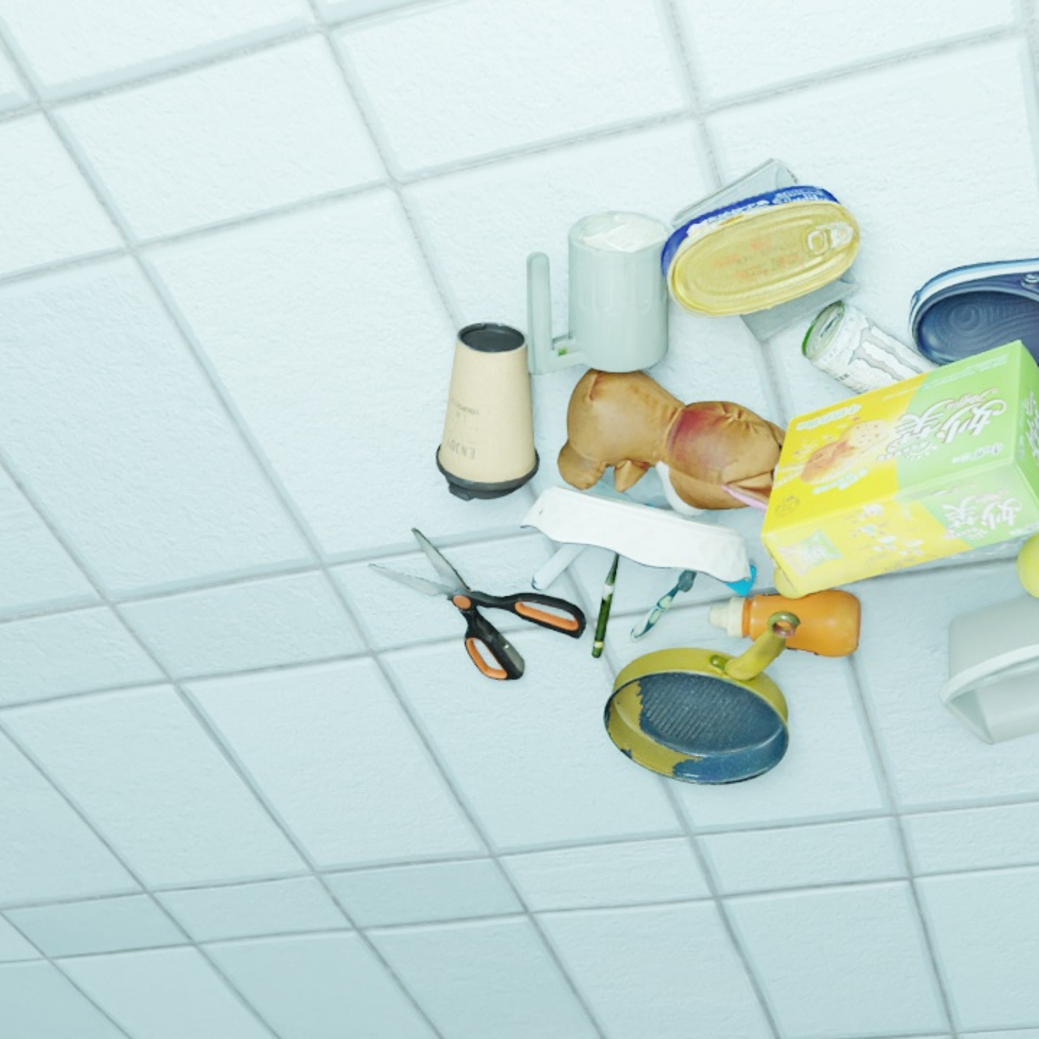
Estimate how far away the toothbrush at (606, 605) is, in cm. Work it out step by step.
Edges: (615, 553), (595, 657)
Actual span across the view ≈ 10.7 cm
Span in pixels = √((615 - 595)² + (657 - 553)²) = 106 px
Focal length ≈ 1320 px
Depth = focal length · actual span / span in pixels = 1320 · 10.7 / 106 = 133.2 cm
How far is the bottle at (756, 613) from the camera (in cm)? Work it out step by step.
Edges: (709, 619), (861, 619)
Actual span across the view ≈ 15.0 cm
Span in pixels = 861 - 709 = 152 px
Depth = focal length · actual span / span in pixels = 1320 · 15.0 / 152 = 130.3 cm
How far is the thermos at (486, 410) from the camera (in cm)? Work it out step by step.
Edges: (474, 323), (491, 499)
Actual span across the view ≈ 15.4 cm
Span in pixels = √((491 - 474)² + (499 - 323)²) = 177 px
Depth = focal length · actual span / span in pixels = 1320 · 15.4 / 177 = 114.8 cm
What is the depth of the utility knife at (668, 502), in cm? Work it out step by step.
Edges: (588, 493), (752, 593)
Actual span across the view ≈ 18.3 cm
Span in pixels = √((752 - 588)² + (593 - 493)²) = 192 px
Depth = focal length · actual span / span in pixels = 1320 · 18.3 / 192 = 125.8 cm
